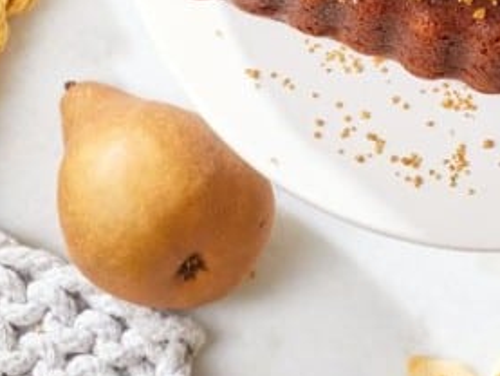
(1) Depth of the brown pear seen at 156,199 from the viewer, in metres?
Solution: Its depth is about 1.162 meters.
(2) For this image, is pixel 141,163 less than 2 meters away from the camera?
Solution: Yes
(3) How far from the camera would you say pixel 268,338 is, in metres?
Solution: That's 1.218 meters.
(4) Depth reading at pixel 37,295, in metres?
Solution: 1.201 meters, roughly.
(5) Depth estimate for pixel 325,131, please. (Unit: metres)
Solution: That's 1.090 meters.
(6) How far is the brown pear seen at 156,199 located from pixel 141,163, in metres?
Solution: I'd say 0.015 meters.
